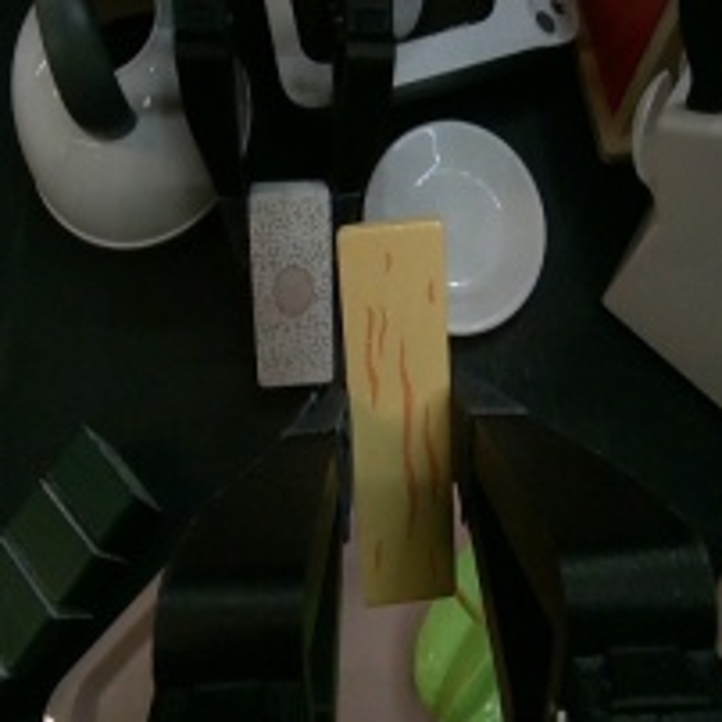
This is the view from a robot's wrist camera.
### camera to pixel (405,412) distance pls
approx. 11.3 centimetres

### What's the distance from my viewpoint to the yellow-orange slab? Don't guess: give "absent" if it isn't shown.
approx. 11.2 centimetres

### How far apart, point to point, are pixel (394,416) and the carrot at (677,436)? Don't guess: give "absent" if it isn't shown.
absent

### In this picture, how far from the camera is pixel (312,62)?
approx. 34.0 centimetres

